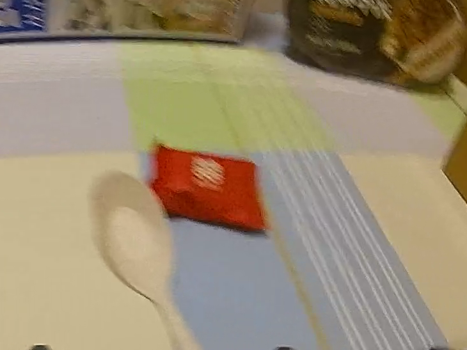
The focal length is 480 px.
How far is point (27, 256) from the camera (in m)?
0.22
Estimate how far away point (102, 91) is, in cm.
33.4
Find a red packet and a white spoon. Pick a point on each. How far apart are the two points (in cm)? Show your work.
Red packet: at (196, 185), depth ≈ 24.2 cm
White spoon: at (132, 228), depth ≈ 24.3 cm
Gap in the image plane ≈ 3.9 cm
Depth gap = 24.3 - 24.2 = 0.1 cm
Straight-line distance = √(gap in the image plane² + depth gap²) = √(3.9² + 0.1²) = 3.9 cm
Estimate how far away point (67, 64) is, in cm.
35.7
